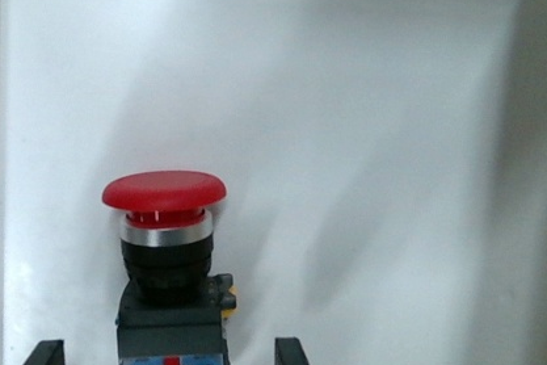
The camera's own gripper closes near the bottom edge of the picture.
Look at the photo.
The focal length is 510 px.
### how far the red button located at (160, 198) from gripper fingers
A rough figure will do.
My estimate: 2 in.

